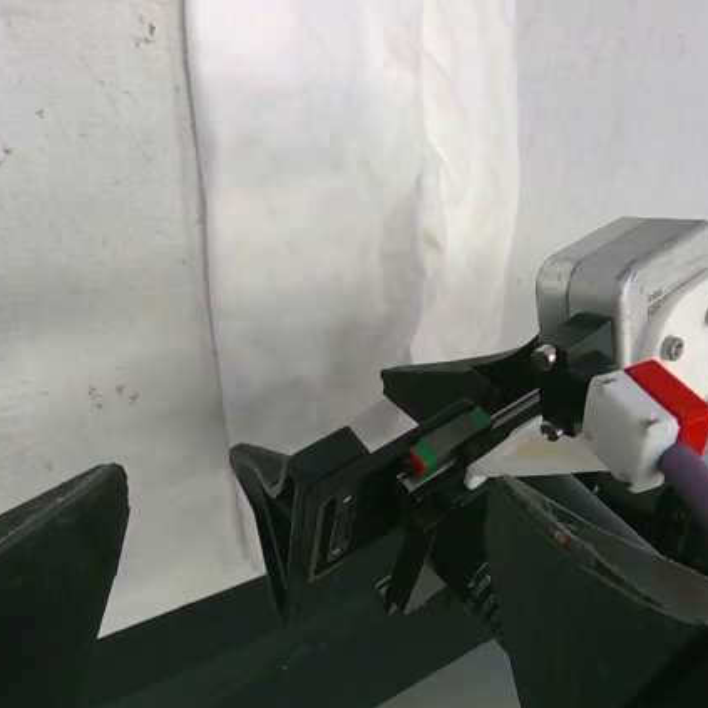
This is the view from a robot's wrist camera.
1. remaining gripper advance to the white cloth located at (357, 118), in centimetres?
24.7 centimetres
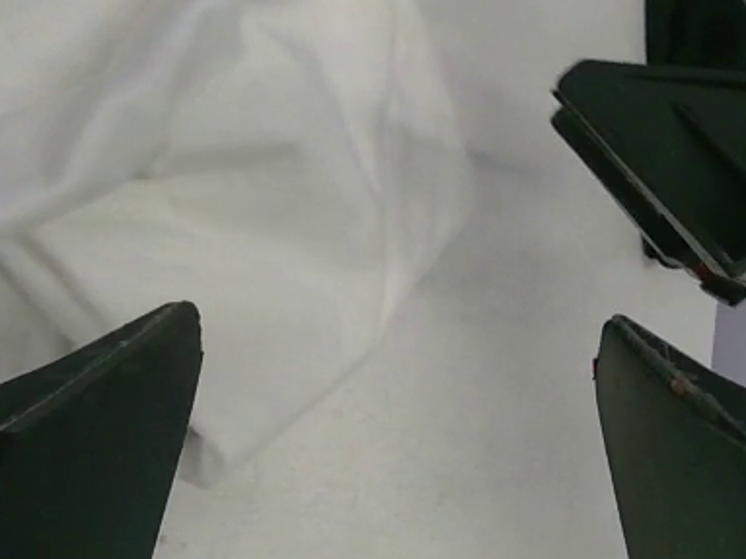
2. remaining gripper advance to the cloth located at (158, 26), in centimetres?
15.9 centimetres
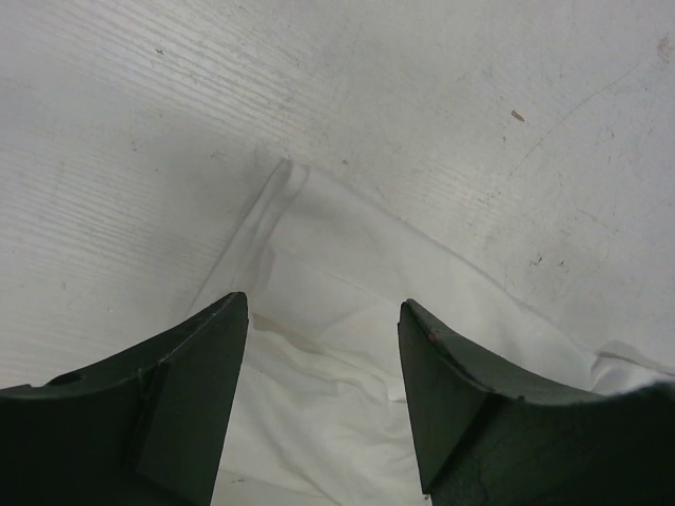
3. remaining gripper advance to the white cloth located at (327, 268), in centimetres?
7.9 centimetres
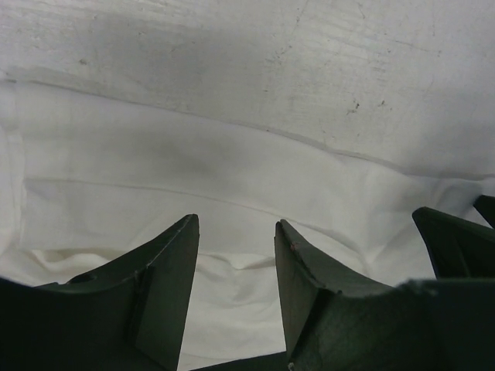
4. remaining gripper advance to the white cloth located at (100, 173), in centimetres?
3.7 centimetres
